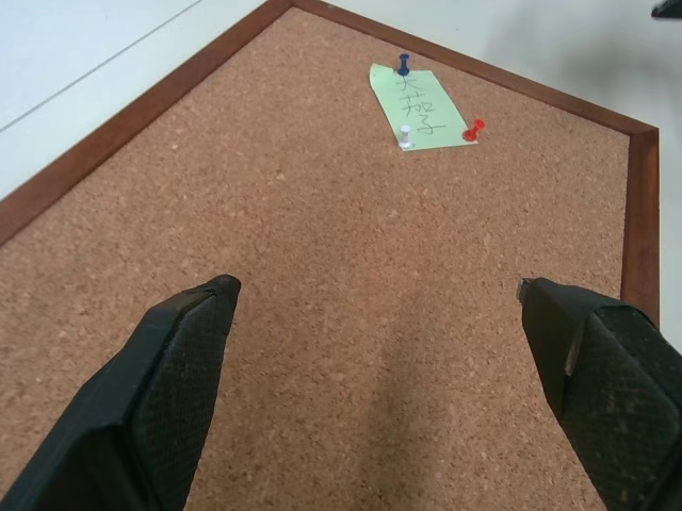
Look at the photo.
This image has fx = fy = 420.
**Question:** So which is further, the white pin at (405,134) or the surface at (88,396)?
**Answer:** the white pin at (405,134)

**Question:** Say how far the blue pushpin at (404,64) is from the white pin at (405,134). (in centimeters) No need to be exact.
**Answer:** around 8 centimeters

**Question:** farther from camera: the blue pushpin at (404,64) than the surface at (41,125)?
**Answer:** yes

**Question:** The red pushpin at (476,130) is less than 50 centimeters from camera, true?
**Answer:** yes

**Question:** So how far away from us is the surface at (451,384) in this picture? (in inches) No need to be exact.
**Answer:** around 7 inches

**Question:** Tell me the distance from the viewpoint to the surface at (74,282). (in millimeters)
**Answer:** around 169 millimeters

